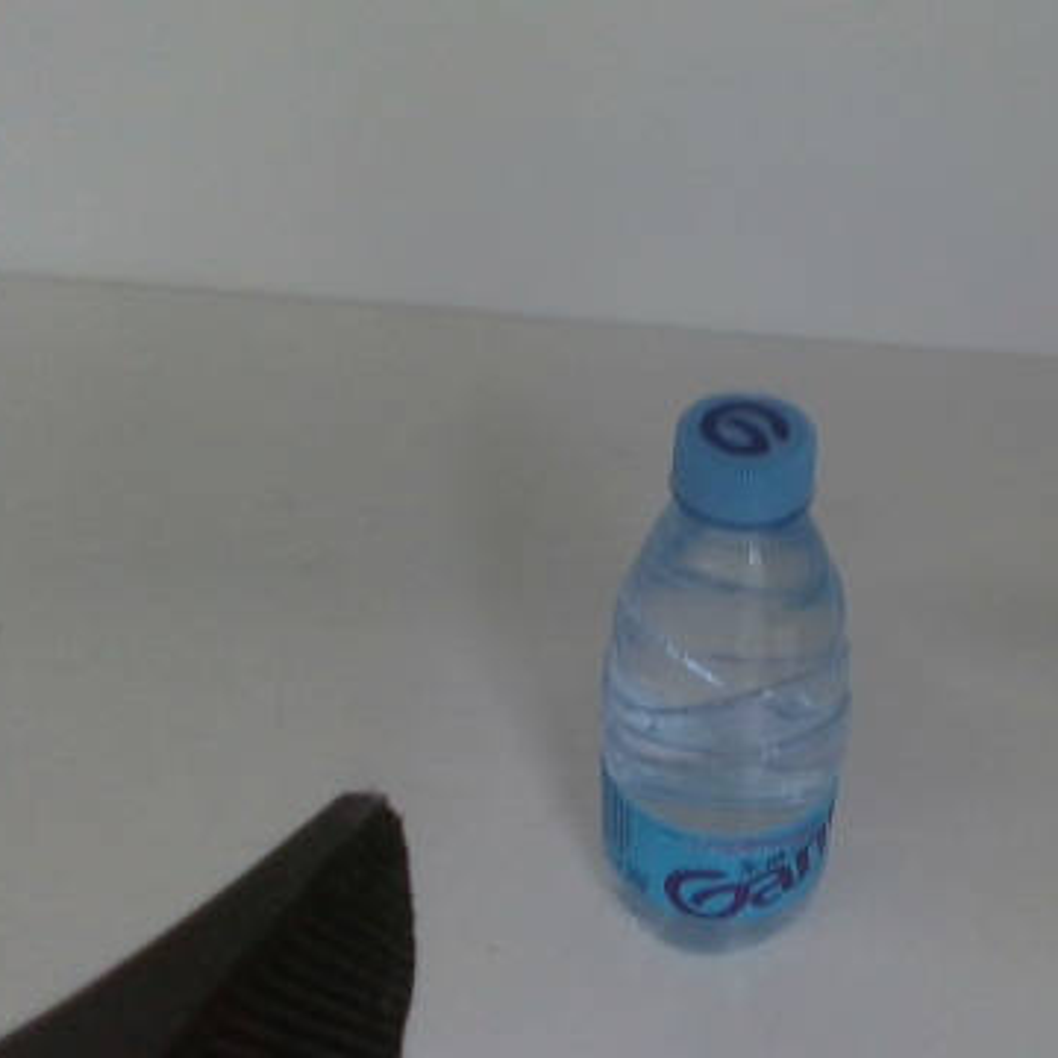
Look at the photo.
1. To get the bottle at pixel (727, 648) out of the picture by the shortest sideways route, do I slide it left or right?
right
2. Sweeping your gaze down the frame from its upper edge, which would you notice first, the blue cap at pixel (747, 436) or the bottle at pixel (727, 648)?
the blue cap
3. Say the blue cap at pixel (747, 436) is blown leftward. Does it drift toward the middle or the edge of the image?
the middle
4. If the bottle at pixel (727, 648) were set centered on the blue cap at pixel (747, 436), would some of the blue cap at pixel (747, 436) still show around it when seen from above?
no
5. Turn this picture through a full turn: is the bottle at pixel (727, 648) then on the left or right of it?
right
